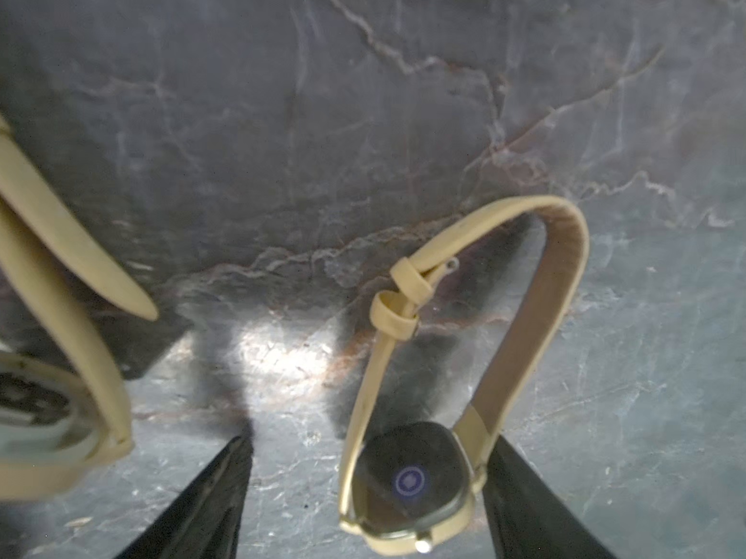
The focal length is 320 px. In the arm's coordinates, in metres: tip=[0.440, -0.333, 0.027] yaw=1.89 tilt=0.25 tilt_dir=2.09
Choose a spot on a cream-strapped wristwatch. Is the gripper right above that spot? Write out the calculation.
Cream-strapped wristwatch: at (409, 485)
Going straight down, the gripper lands at: (364, 455)
Offset right in the picture ≈ 0.009 m
Offset up in the picture ≈ -0.001 m
Picture right, in the arm's axes = (cos(yaw), sin(yaw)) = (cos(1.89), sin(1.89)) = (-0.314, 0.949)
Picture up, in the arm's axes = (-sin(yaw), cos(yaw)) = (-0.949, -0.314)
Move = offset right * picture right + offset up * picture up = 0.009 * (-0.314, 0.949) + (-0.001) * (-0.949, -0.314) = (-0.002, 0.009) m
New position = tip + move = (0.440, -0.333) + (-0.002, 0.009) = (0.438, -0.324) m
Length of the move = sqrt((-0.002)^2 + 0.009^2) = 0.009 m
Lined up (within 0.02 m)? 0.009 < 0.02, so yes
